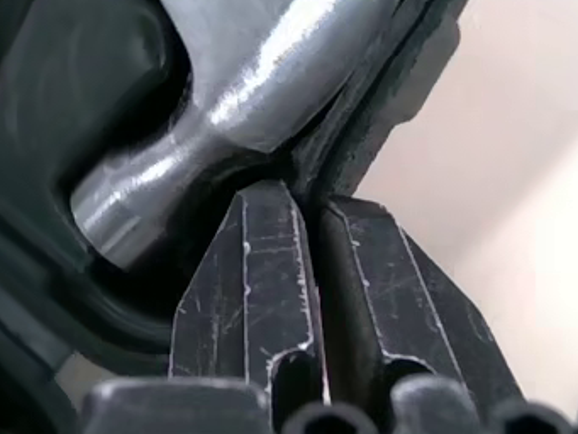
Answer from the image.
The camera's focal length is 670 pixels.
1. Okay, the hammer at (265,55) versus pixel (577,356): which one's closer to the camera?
Pretty sure it's the hammer at (265,55).
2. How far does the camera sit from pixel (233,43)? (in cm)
Roughly 10.3 cm from the viewpoint.
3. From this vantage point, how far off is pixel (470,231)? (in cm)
Maybe 15.6 cm.
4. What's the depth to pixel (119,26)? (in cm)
Somewhere near 10.9 cm.
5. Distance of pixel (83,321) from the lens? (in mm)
Maybe 122 mm.
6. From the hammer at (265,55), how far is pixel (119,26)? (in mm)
It comes to 26 mm.
